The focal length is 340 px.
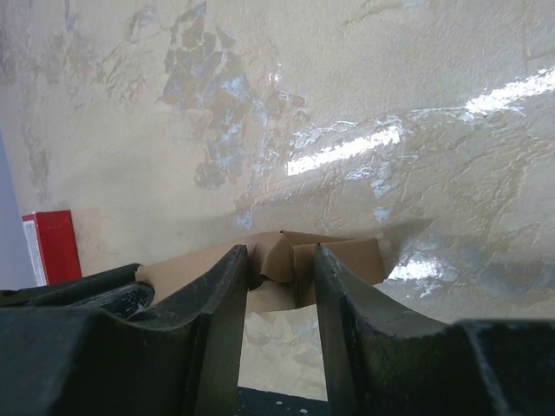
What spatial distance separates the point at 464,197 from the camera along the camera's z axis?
17.1 cm

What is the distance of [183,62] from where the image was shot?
28.5 cm

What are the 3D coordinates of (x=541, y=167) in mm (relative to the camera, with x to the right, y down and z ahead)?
(115, -20, 151)

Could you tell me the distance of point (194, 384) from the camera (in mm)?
64

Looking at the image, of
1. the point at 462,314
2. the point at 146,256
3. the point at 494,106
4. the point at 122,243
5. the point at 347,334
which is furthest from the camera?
the point at 122,243

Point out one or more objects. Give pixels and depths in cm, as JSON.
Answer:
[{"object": "box", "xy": [351, 258], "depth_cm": 17.3}]

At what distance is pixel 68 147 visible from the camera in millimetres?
445

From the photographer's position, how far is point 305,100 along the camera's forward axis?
0.720ft

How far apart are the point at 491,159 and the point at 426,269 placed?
0.215ft

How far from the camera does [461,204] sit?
17.3 cm

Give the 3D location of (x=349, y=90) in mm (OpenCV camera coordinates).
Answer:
(39, -72, 201)

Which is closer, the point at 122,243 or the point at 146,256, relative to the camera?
the point at 146,256

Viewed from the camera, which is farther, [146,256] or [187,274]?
[146,256]

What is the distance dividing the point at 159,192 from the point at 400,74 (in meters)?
0.24

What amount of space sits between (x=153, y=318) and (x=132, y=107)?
1.066ft

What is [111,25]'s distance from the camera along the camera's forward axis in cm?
34.5

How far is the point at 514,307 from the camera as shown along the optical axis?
0.17 metres

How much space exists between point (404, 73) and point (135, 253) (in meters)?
0.32
